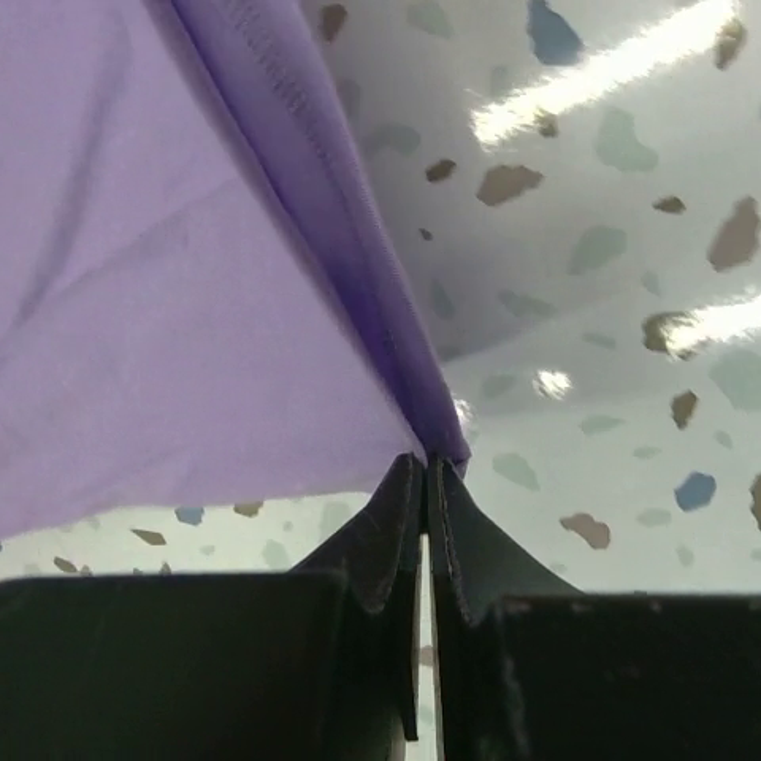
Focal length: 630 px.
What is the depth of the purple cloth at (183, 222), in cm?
25.3
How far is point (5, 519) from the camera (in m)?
0.316
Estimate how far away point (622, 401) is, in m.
0.215
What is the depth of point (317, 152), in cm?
20.9
